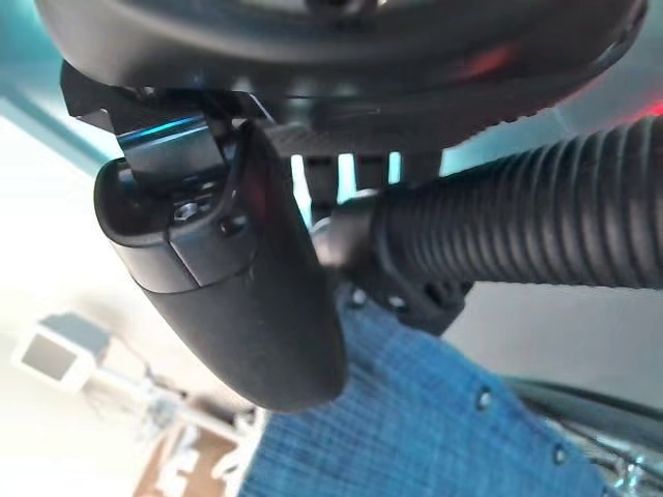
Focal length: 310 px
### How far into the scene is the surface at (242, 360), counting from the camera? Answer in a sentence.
In camera coordinates, the surface at (242, 360) has a depth of 0.075 m.

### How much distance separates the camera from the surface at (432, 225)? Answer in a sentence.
The image puts the surface at (432, 225) at a depth of 0.081 m.

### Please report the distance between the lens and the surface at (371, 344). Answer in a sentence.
The surface at (371, 344) lies at roughly 0.142 m from the camera.

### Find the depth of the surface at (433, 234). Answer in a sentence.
The surface at (433, 234) appears at a camera distance of 0.081 m.

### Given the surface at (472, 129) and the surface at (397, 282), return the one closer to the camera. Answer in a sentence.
Of the surface at (472, 129) and the surface at (397, 282), the shallower in depth is the surface at (472, 129).

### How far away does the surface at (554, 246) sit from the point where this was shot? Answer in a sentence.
Relative to the camera, the surface at (554, 246) sits at a depth of 0.062 m.

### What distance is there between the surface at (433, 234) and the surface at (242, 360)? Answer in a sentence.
The distance separating the surface at (433, 234) and the surface at (242, 360) is roughly 0.056 m.

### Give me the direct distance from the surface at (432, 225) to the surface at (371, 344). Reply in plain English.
Straight-line distance, the surface at (432, 225) to the surface at (371, 344): 0.077 m.

